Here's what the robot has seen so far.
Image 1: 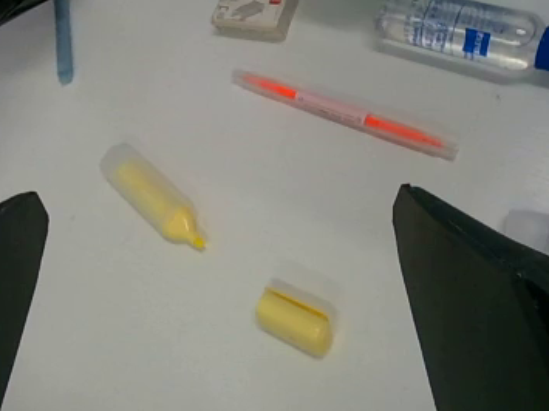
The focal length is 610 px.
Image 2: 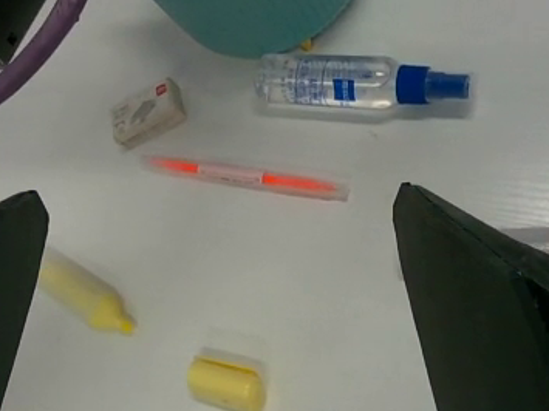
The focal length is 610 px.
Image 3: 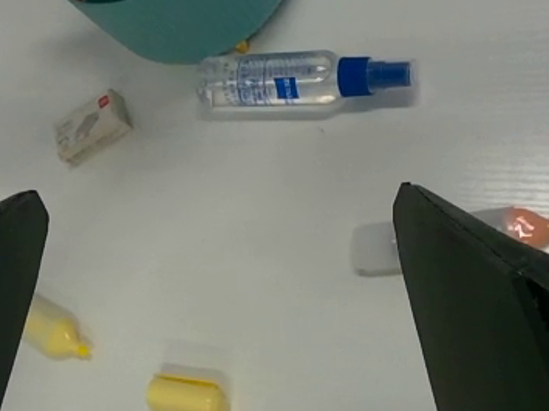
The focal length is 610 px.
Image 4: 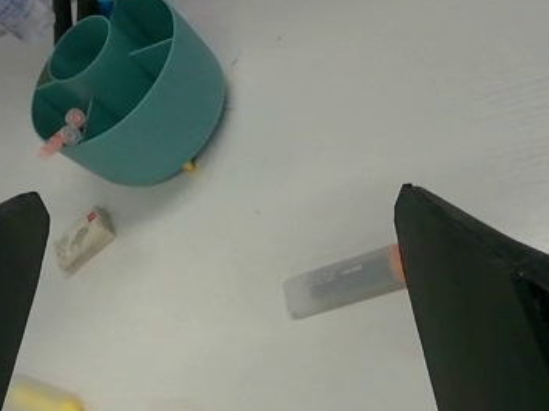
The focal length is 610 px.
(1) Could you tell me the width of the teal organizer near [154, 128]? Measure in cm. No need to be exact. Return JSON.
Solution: {"value_cm": 13}
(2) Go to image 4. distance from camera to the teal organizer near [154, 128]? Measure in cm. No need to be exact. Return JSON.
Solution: {"value_cm": 45}
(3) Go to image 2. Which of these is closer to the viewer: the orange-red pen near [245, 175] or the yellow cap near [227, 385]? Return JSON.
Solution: {"value": "yellow cap"}
